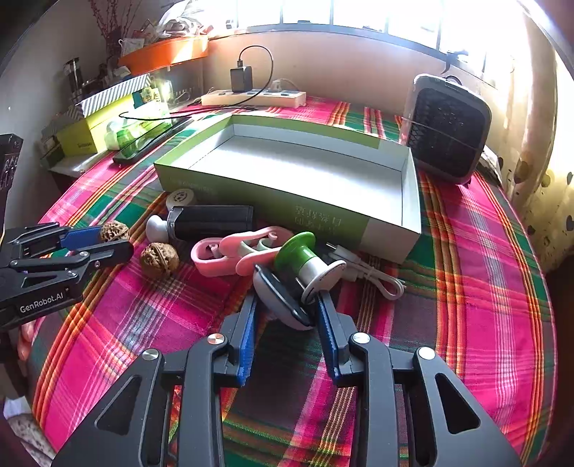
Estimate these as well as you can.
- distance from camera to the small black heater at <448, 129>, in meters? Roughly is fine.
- 0.19 metres
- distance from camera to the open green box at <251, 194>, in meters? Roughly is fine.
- 0.16 metres
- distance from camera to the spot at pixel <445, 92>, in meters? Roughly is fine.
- 0.16 metres
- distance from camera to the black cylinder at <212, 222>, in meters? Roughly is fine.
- 0.15 metres
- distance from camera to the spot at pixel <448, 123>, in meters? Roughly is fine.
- 0.18 metres
